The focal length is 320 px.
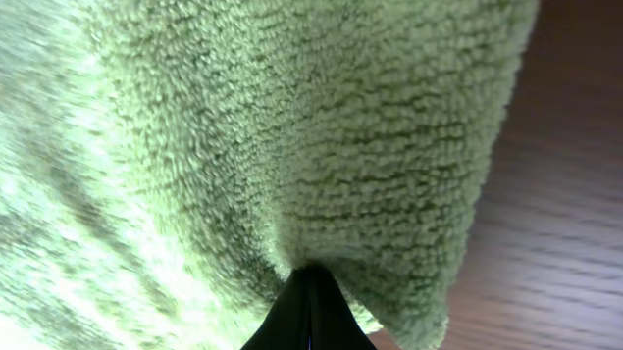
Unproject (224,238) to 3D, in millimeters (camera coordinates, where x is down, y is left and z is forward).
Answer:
(20, 27, 99)

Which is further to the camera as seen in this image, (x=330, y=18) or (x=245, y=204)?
(x=245, y=204)

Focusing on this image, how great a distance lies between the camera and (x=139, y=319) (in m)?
0.12

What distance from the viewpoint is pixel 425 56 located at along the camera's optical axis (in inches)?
2.67

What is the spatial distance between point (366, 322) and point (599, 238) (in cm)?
6.7

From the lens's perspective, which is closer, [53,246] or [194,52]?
[194,52]

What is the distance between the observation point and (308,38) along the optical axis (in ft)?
0.24

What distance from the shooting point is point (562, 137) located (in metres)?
0.07

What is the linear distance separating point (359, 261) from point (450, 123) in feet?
0.14

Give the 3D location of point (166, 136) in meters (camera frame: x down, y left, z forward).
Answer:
(-0.011, 0.041, 0.088)

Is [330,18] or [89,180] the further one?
[89,180]

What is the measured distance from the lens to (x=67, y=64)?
0.273 ft

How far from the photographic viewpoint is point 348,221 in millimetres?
85

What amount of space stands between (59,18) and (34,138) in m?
0.04

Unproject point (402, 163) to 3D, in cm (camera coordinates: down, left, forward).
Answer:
(-0.3, -2.2, 7.7)

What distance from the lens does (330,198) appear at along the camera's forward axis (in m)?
0.08

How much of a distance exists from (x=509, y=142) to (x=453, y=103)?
1.6cm

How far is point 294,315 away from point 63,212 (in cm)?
9.0

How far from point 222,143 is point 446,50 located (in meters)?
0.06

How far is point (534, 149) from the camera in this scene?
0.07 meters

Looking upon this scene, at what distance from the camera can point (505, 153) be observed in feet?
0.24
